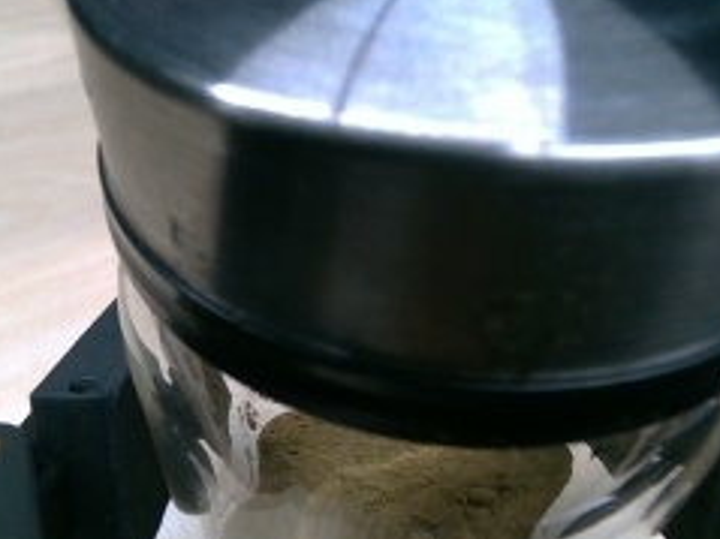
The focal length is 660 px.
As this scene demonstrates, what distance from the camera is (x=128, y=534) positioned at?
0.241 feet

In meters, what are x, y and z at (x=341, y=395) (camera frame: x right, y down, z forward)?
(-0.002, 0.010, 0.054)

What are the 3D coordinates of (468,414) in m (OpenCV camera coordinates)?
(0.009, 0.012, 0.053)

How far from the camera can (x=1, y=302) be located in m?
0.177

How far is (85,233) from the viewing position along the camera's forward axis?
199mm

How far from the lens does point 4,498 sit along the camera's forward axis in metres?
0.059

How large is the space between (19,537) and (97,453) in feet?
0.054

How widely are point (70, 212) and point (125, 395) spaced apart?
15.0cm

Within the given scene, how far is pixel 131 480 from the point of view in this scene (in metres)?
0.074

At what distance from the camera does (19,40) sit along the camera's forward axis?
0.281 m

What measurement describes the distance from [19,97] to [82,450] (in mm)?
222

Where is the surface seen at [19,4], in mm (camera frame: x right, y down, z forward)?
(-164, -128, 308)

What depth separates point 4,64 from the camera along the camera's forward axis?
0.265 m

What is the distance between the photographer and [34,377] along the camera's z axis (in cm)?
16.0

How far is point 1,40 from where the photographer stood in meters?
0.280

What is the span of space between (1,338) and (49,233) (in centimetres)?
4.1
